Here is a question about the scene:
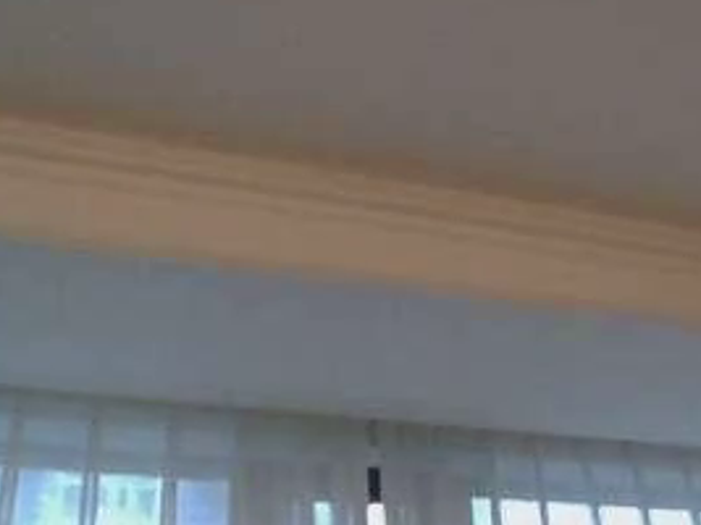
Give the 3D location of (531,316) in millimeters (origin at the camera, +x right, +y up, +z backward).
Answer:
(395, -117, -2222)

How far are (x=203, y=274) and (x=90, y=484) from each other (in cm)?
87.2

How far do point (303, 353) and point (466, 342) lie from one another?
0.371m

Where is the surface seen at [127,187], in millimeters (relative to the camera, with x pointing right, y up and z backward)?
(-425, 141, -2051)

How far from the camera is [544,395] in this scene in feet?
8.500

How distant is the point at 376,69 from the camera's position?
1.920 meters

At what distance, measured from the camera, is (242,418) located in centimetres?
285.5

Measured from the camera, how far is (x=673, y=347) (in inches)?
92.60

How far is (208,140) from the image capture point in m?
2.087

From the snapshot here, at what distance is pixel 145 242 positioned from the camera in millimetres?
2010

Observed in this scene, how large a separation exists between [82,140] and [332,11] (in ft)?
1.875

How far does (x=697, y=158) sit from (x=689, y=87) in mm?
228

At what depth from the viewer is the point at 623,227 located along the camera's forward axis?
2.308 m

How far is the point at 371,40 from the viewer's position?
1.855 meters

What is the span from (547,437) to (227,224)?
1482mm

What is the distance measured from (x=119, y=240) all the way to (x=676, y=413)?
1550 mm

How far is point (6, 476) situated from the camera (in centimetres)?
259.4

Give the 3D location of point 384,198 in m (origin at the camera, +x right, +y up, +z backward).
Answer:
(0.075, 0.132, -2.183)
